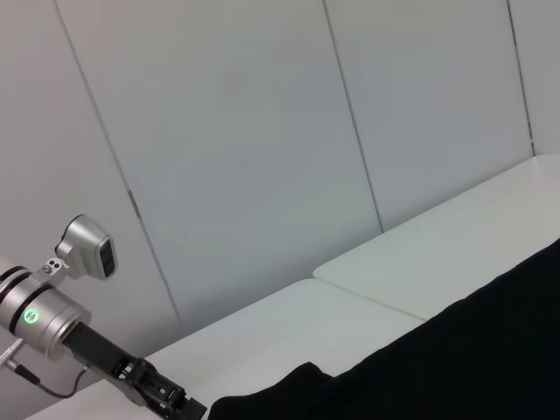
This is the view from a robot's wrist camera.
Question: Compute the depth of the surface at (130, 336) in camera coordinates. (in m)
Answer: 0.818 metres or so.

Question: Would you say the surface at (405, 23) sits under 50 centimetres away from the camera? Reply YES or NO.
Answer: NO

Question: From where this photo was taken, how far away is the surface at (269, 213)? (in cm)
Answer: Approximately 88.4 centimetres.

